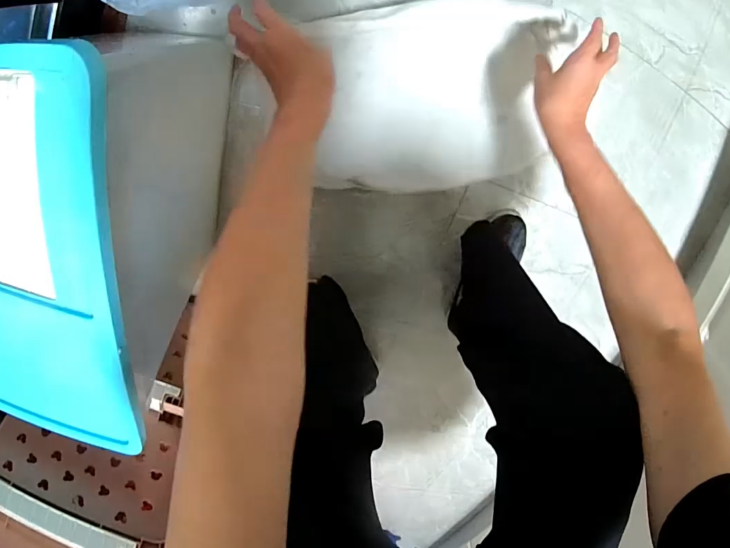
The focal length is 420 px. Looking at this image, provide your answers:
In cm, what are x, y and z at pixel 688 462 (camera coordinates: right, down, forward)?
(20.9, 12.7, 19.6)

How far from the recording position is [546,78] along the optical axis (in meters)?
0.377

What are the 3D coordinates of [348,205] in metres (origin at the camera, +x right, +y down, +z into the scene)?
(-0.027, -0.108, 0.666)

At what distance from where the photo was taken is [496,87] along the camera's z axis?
1.718 feet

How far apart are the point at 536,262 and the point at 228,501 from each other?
2.163 ft

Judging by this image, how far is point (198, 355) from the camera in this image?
24.7 centimetres

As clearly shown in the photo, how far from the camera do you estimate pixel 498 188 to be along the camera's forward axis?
0.636 m

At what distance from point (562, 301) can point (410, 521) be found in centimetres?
94.3

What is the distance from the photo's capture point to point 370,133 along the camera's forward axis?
1.852ft

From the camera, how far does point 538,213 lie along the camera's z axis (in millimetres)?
656

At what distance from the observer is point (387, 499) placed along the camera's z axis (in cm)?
115.8

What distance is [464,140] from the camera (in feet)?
1.867

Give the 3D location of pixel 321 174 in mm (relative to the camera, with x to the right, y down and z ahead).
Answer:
(-64, -144, 598)

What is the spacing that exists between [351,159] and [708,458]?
54.8 cm

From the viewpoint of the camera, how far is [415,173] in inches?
23.74
